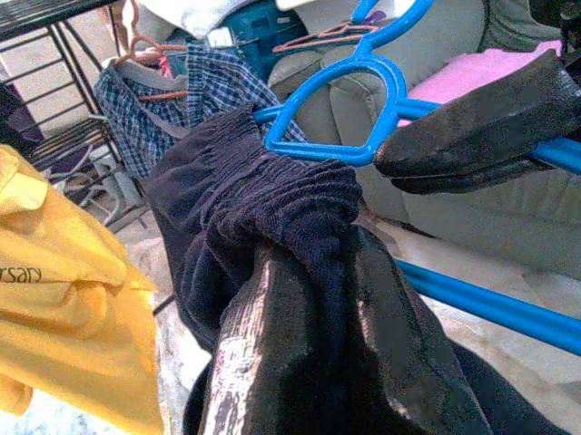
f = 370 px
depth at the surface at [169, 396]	35.7 inches
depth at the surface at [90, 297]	21.7 inches
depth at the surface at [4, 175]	18.8 inches
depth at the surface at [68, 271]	20.5 inches
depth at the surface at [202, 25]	38.4 inches
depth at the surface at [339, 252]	3.0 inches
